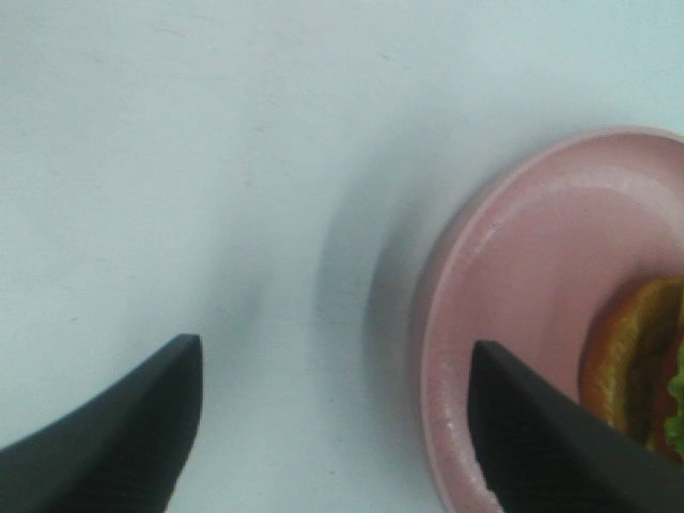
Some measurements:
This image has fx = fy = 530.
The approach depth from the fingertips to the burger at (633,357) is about 9 cm.
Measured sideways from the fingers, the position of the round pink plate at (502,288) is 7 cm right.
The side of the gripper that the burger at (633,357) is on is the right.
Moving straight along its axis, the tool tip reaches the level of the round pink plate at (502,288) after 10 cm.
